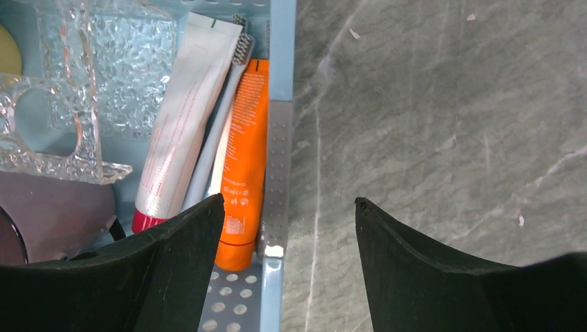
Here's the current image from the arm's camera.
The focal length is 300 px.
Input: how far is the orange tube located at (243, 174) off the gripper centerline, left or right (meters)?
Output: It's 0.032 m to the left.
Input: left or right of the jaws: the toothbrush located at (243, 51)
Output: The toothbrush located at (243, 51)? left.
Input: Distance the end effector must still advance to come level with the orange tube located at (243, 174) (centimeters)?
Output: 4.2 cm along the approach axis.
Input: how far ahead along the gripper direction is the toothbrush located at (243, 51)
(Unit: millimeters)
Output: It's 95 mm.
